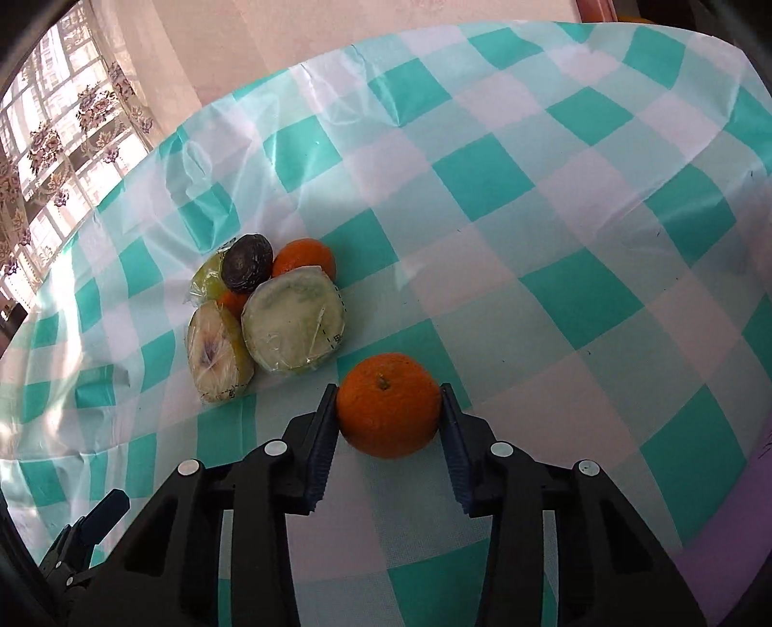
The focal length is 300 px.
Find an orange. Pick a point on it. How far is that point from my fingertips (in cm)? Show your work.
Where the fingertips would meet: at (390, 402), depth ≈ 12.9 cm
Orange: at (387, 403), depth ≈ 9.4 cm
Forward = object depth - fingertip depth = 9.4 - 12.9 = -3.5 cm
Right of the fingertips ≈ -0.1 cm
Down from the fingertips ≈ -0.9 cm
Total distance = √(forward² + right² + down²) = √((-3.5)² + (-0.1)² + (-0.9)²) = 3.6 cm
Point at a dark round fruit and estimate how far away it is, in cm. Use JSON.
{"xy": [247, 262], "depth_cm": 16.7}
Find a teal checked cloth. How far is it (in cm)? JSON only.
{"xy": [543, 210], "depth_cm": 16.9}
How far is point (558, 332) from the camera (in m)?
0.128
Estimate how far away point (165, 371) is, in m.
0.218
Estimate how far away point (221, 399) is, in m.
0.156
